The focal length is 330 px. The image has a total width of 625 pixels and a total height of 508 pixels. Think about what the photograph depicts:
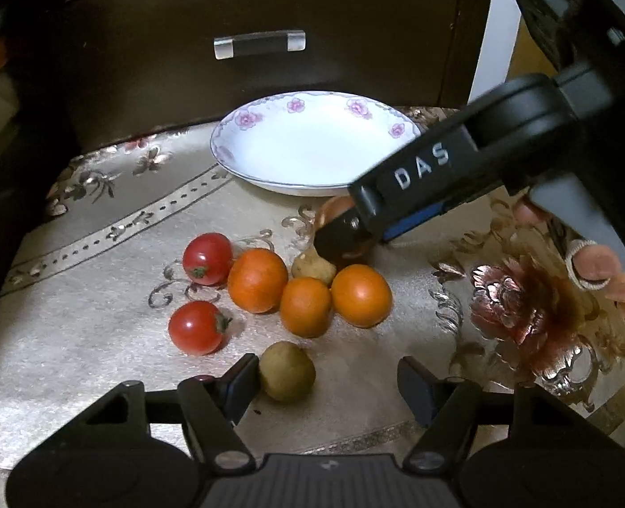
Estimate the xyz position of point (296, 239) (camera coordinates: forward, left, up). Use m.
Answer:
(0.226, 0.011, 0.010)

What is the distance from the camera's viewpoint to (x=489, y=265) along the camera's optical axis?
8.18 inches

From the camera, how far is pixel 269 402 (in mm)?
148

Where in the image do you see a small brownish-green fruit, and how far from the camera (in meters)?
[313, 265], 0.185 meters

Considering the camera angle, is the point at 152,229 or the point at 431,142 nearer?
the point at 431,142

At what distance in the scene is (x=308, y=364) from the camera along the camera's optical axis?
145 millimetres

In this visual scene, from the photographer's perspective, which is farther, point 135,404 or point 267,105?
point 267,105

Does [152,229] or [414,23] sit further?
[414,23]

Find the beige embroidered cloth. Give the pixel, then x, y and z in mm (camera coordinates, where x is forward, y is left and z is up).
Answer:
[103,261], at (210, 154, -2)

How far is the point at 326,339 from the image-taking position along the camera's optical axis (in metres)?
0.173

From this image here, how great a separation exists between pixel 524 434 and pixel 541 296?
0.171m

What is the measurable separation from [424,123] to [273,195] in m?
0.218

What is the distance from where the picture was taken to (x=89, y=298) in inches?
7.38

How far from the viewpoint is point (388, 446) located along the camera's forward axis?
0.435 feet

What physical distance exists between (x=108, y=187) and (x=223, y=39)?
179mm

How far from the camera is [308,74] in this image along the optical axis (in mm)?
326

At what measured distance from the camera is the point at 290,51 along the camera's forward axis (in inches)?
11.89

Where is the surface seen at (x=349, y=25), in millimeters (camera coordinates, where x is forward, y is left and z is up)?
(289, -36, 244)

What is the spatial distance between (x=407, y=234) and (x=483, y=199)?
0.092 m
